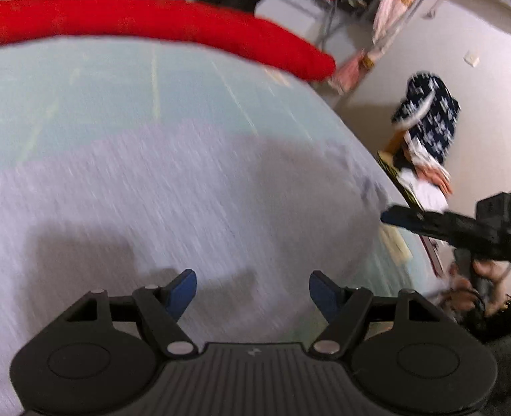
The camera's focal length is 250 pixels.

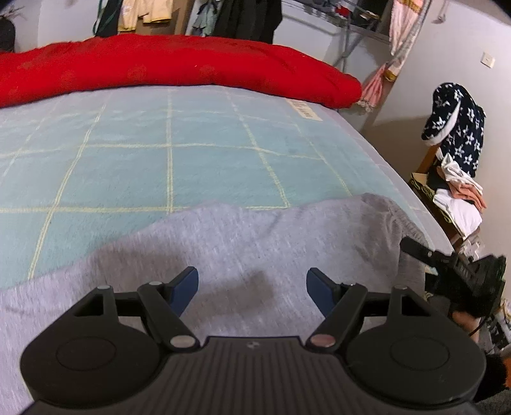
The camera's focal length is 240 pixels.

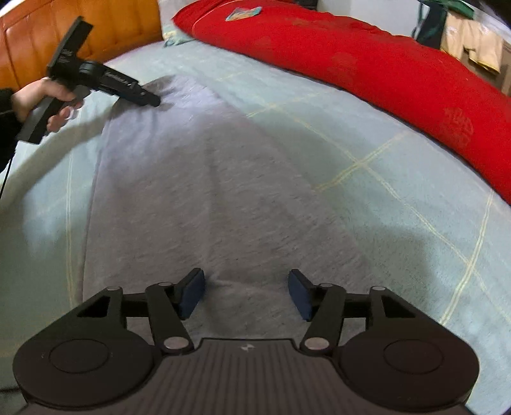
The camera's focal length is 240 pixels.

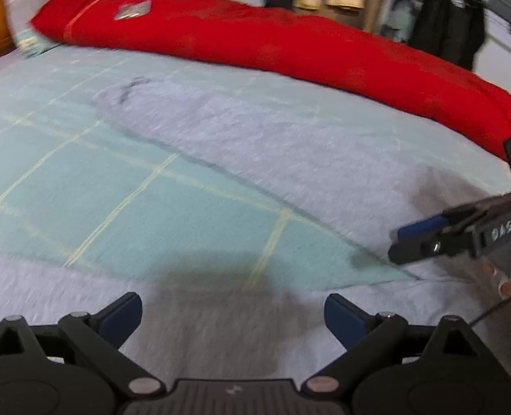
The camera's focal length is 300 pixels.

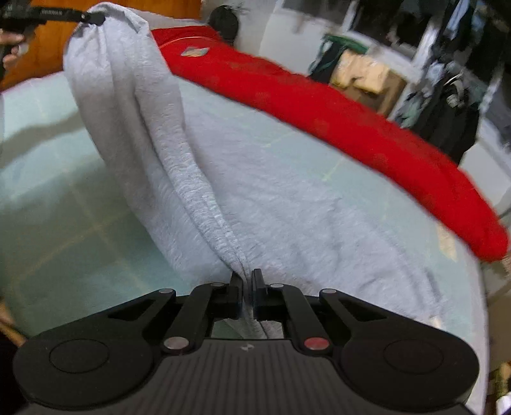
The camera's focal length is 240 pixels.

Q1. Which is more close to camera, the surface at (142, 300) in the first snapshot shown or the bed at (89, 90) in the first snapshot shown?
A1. the surface at (142, 300) in the first snapshot shown

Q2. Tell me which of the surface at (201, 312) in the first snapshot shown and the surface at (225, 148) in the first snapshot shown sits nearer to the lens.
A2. the surface at (201, 312) in the first snapshot shown

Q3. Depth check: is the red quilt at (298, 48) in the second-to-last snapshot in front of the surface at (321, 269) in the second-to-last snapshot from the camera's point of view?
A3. no

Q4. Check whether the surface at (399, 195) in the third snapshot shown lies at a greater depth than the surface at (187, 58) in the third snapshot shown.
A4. no

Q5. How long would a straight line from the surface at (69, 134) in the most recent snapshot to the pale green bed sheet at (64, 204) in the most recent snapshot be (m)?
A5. ~0.227 meters

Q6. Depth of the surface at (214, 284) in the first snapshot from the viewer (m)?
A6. ~0.186 meters

